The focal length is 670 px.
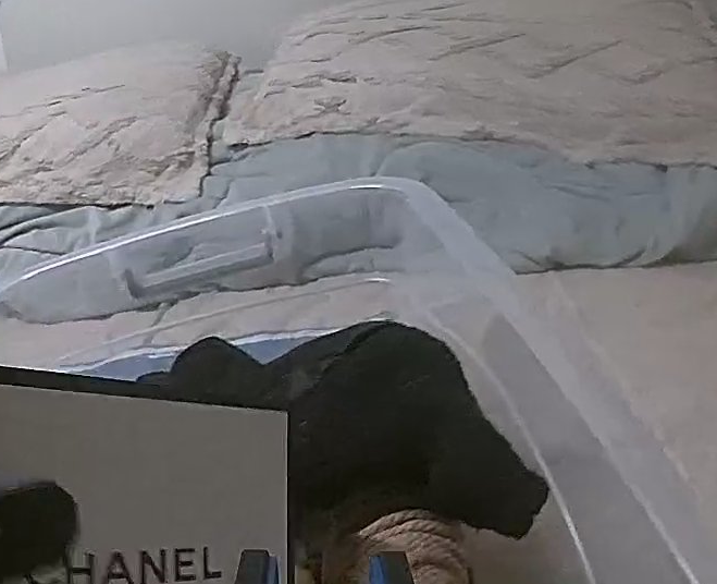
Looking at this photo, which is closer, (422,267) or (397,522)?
(397,522)

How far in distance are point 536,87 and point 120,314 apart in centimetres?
61.0

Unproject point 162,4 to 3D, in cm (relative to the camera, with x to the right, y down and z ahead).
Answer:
(-33.4, -52.0, 108.2)

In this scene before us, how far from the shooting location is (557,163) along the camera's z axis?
78.0 centimetres

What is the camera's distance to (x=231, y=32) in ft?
3.659

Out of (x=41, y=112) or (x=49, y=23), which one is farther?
(x=49, y=23)

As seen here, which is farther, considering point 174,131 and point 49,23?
point 49,23

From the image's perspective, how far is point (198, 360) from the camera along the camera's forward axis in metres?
0.316

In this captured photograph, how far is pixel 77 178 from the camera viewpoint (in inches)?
30.21

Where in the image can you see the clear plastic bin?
(579, 436)

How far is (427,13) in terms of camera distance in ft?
2.884

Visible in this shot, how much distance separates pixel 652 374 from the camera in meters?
0.537

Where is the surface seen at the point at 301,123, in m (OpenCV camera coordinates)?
(-0.066, -0.206, 0.799)

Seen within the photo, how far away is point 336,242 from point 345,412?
155 mm

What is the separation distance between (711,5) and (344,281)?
87.9 cm

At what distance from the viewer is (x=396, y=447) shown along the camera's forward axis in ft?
0.755

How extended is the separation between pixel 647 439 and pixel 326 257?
0.917ft

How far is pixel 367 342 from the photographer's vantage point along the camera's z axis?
26.5cm
